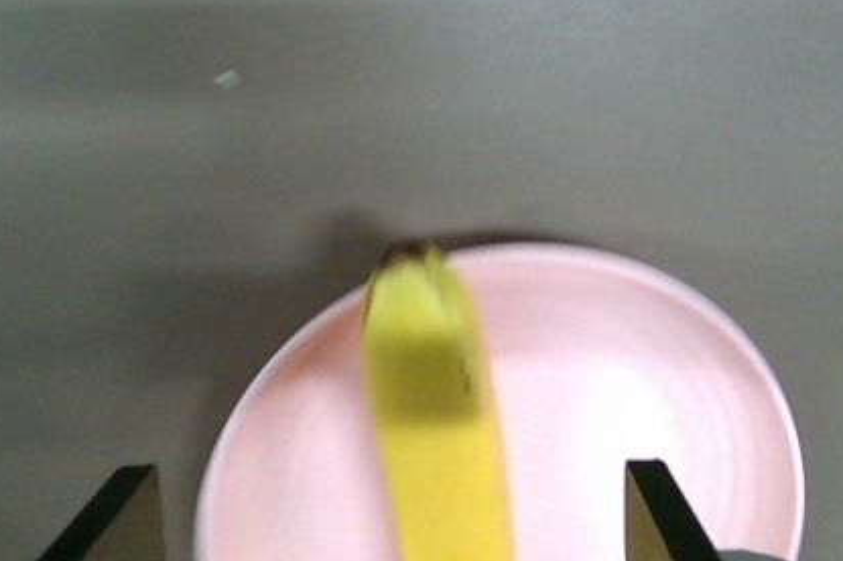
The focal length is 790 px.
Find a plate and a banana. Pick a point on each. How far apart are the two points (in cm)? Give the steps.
Plate: pixel (644, 393), depth ≈ 26.1 cm
Banana: pixel (437, 450), depth ≈ 24.3 cm
Difference across the image ≈ 7.0 cm
Depth difference = 26.1 - 24.3 = 1.8 cm
Total distance = sqrt(difference across the image^2 + depth difference^2) = sqrt(7.0^2 + 1.8^2) = 7.2 cm
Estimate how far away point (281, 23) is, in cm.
23.7
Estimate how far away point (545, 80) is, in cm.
24.7
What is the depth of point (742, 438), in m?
0.262
